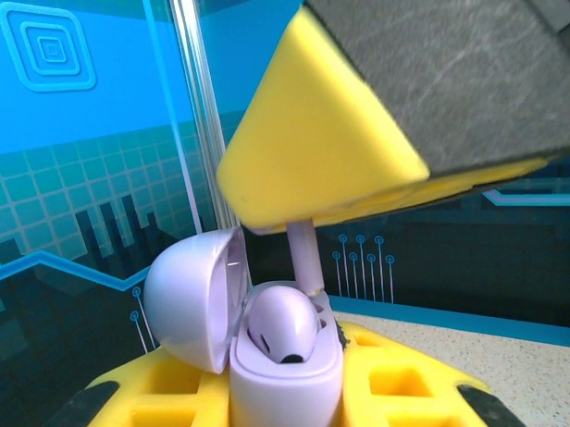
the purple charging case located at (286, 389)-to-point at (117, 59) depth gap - 21.9in
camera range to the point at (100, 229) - 23.1in
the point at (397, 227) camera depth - 26.2in
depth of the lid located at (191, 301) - 2.3in
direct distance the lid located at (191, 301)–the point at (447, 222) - 25.0in
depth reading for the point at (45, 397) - 20.2in
